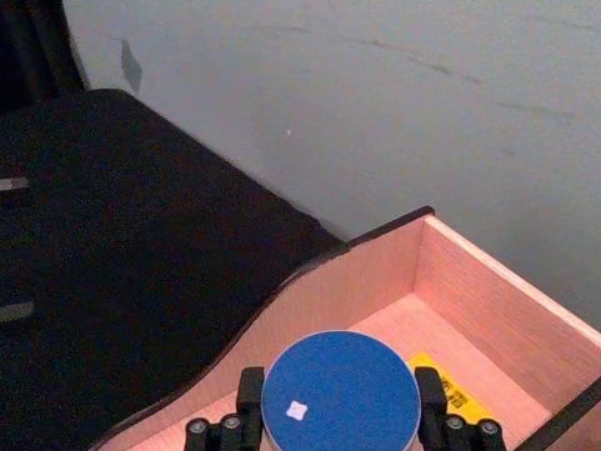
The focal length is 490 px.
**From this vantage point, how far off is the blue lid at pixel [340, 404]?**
14.2cm

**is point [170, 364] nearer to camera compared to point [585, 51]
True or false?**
False

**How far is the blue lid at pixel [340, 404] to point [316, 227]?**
32.4cm

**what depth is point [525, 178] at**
27.5cm

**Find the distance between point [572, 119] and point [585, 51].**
3.3cm

